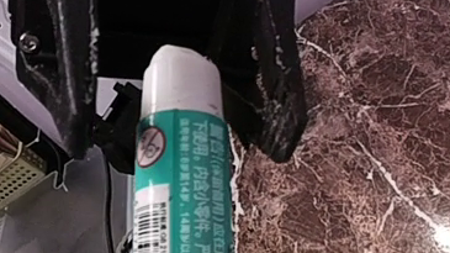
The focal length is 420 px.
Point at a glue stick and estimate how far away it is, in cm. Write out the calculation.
Location: (183, 231)
Endpoints: (133, 217), (231, 217)
Size in the image = 231 - 133 = 98 px
True size ≈ 2.1 cm
Distance = focal length * true size / size in the image = 420 * 2.1 / 98 = 9.0 cm
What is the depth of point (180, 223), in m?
0.083
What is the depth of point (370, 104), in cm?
43.6
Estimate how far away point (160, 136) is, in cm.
9.4
